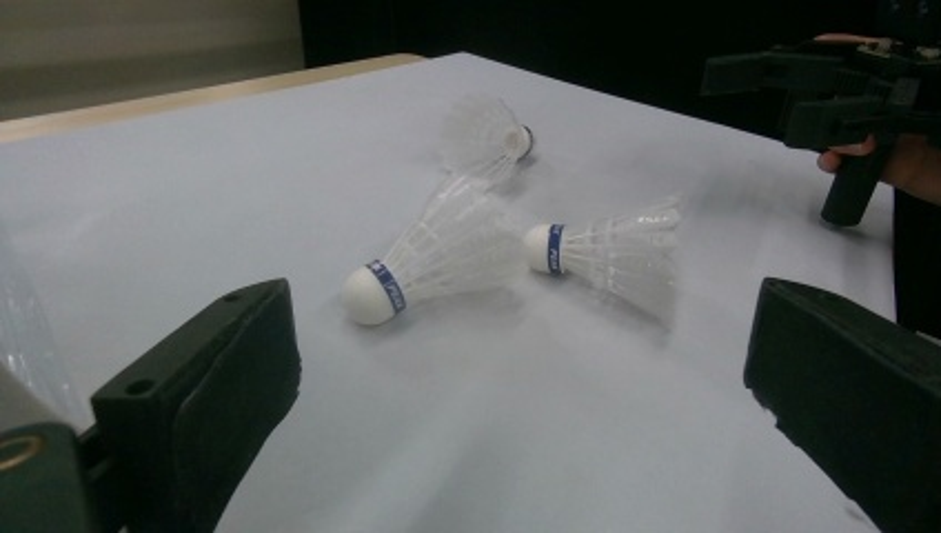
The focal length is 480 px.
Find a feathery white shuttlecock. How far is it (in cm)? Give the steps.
Pixel: (456, 254)
Edge pixels: (393, 316), (500, 209)
Size in the image = sqrt((500 - 393)^2 + (316 - 209)^2) = 151 px
Real size: about 6.6 cm
Distance = focal length * real size / size in the image = 480 * 6.6 / 151 = 21.0 cm
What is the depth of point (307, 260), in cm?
25.3
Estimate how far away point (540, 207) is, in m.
0.33
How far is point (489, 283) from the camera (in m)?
0.23
